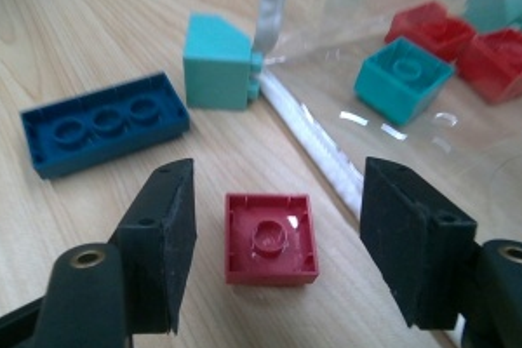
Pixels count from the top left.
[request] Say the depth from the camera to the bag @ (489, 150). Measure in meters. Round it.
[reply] roughly 0.18 meters
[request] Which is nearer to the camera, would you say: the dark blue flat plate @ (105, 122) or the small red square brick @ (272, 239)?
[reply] the small red square brick
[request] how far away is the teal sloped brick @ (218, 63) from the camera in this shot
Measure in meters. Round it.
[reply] roughly 0.16 meters
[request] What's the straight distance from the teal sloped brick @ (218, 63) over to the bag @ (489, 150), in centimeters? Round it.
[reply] roughly 14 centimeters
